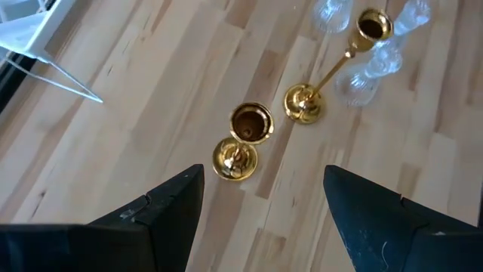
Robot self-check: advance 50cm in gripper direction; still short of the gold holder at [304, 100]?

no

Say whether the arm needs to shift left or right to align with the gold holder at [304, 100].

Should be right.

